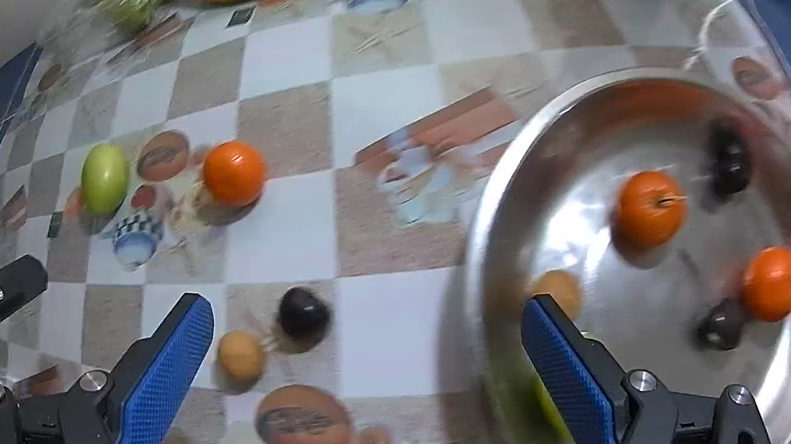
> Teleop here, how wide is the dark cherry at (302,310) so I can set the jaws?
Approximately 2.6 centimeters.
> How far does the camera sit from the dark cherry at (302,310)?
Approximately 18.0 centimeters.
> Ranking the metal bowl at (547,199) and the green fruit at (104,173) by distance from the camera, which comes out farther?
The green fruit.
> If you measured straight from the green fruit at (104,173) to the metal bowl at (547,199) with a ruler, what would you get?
Approximately 27.7 centimeters.
